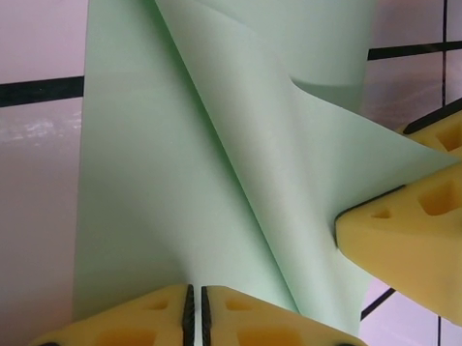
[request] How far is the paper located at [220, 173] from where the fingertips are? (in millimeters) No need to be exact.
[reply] About 32 millimeters.
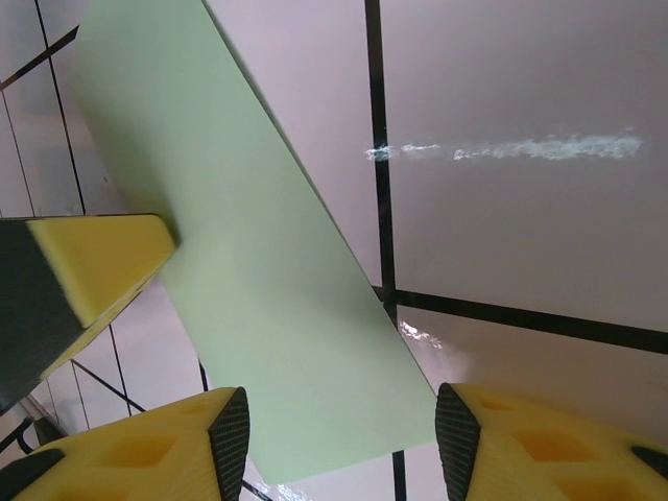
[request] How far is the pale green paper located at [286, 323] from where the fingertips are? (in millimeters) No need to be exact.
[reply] About 46 millimeters.
